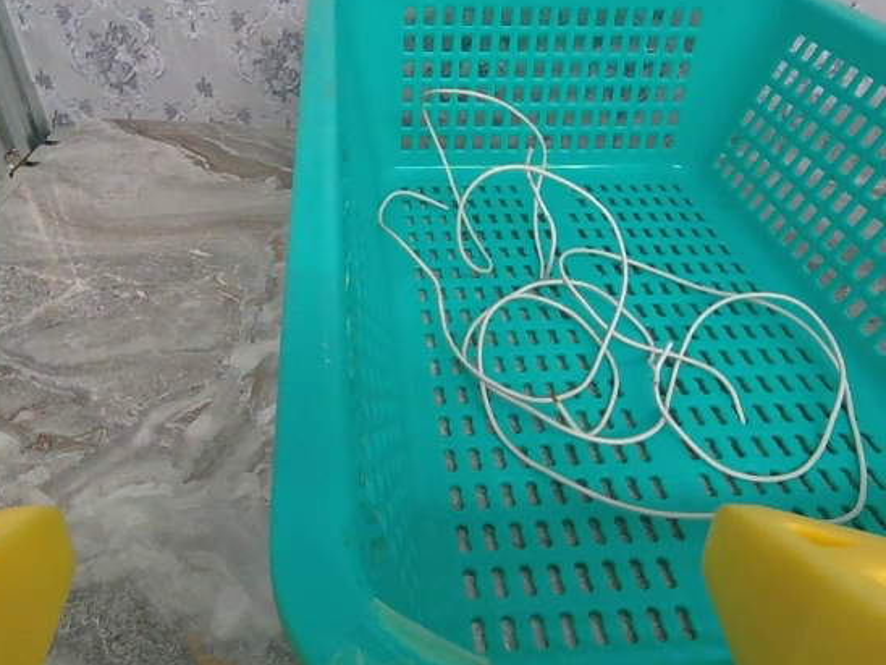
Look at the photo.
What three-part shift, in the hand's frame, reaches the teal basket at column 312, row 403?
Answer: Left 1.4 cm, up 0.2 cm, forward 3.3 cm
